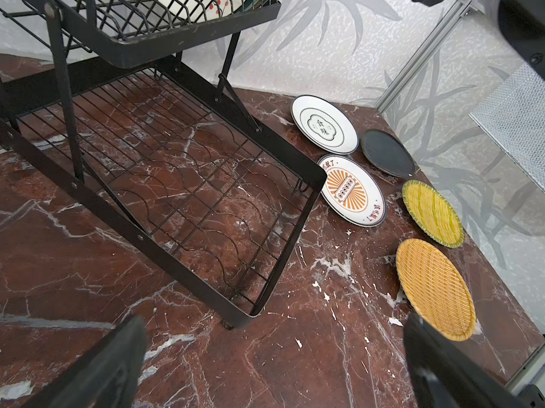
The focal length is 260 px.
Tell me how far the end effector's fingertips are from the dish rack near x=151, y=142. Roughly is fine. 42 centimeters
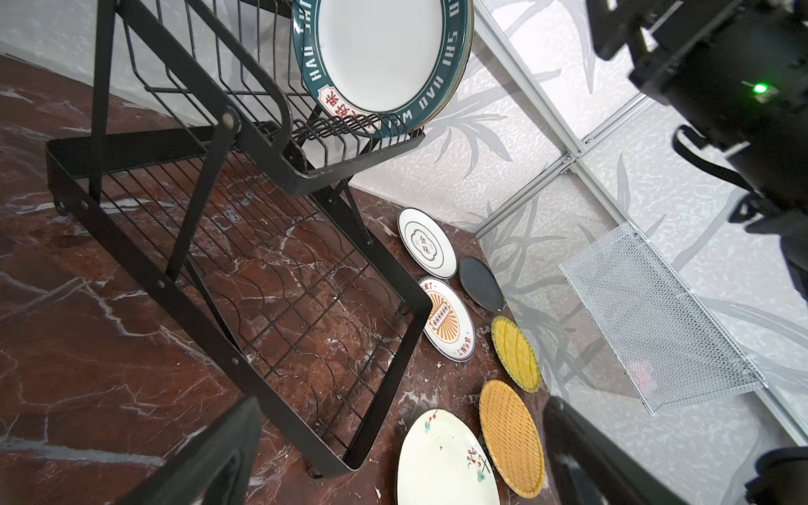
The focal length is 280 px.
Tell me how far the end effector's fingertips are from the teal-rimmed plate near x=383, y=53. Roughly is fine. 37 centimeters
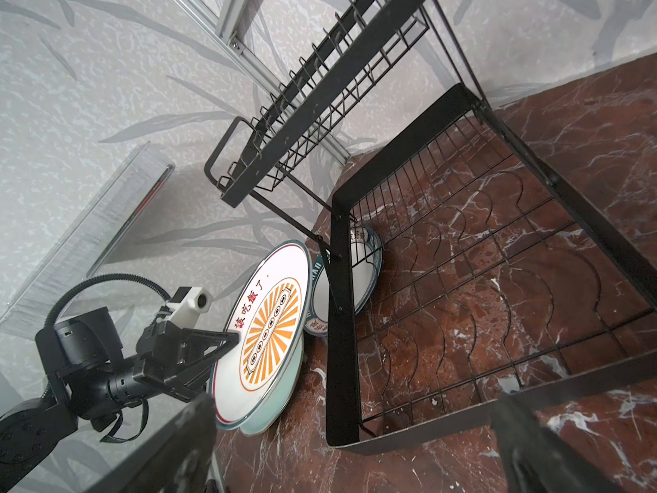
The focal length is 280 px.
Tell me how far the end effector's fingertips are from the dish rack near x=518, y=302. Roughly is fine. 25 centimeters
